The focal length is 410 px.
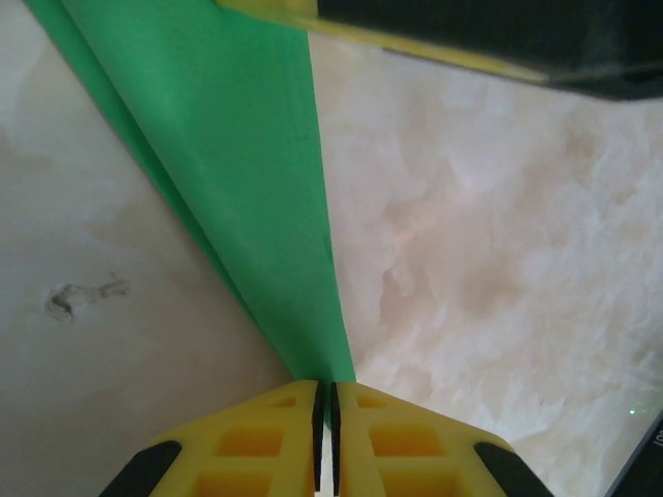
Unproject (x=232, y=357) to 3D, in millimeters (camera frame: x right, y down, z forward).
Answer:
(-21, 24, 92)

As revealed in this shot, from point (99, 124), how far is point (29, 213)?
0.065 ft

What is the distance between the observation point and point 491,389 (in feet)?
0.473

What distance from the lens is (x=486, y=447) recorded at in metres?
0.062

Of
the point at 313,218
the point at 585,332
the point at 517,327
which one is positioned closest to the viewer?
the point at 313,218

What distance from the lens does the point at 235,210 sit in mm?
87

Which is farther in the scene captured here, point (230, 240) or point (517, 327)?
point (517, 327)

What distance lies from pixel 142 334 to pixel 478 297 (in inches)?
4.00

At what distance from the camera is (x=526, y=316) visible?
150mm

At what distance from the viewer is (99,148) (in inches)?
2.90

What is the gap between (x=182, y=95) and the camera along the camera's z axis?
0.080 m

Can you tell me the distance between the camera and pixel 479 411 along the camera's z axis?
14.2cm

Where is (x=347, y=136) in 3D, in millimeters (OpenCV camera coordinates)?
(6, -29, 100)

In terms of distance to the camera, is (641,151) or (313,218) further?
(641,151)

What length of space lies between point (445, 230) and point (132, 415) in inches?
3.72

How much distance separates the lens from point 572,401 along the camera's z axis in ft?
0.578

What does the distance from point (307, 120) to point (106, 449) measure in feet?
0.267
